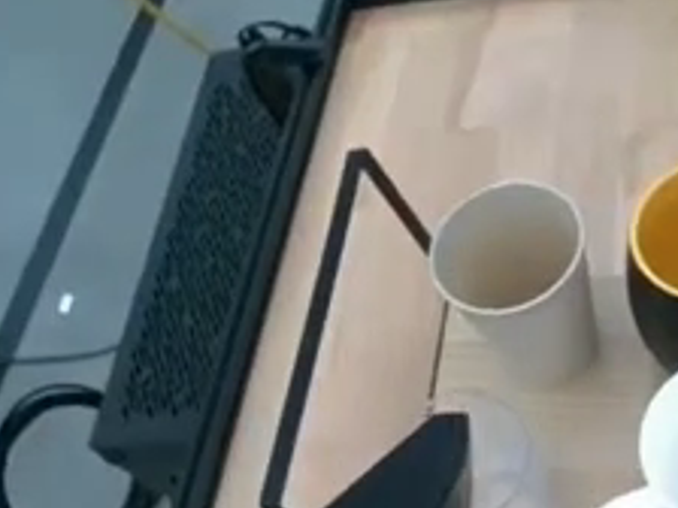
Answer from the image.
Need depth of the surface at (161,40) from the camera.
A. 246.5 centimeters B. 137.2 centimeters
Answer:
A.
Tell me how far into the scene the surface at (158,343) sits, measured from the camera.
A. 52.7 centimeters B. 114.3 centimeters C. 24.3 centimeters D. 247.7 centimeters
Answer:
B.
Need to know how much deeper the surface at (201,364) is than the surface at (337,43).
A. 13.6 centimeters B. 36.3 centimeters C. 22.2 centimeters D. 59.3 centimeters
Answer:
C.
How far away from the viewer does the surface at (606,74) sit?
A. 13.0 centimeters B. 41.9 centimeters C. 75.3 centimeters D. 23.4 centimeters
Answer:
C.
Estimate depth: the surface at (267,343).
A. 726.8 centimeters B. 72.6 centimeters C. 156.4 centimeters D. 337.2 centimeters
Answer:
B.
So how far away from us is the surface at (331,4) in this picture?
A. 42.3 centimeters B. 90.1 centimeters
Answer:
B.
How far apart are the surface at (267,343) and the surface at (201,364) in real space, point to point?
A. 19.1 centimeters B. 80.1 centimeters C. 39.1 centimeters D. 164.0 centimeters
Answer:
C.
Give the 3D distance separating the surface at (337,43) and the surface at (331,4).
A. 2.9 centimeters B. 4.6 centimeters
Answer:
B.
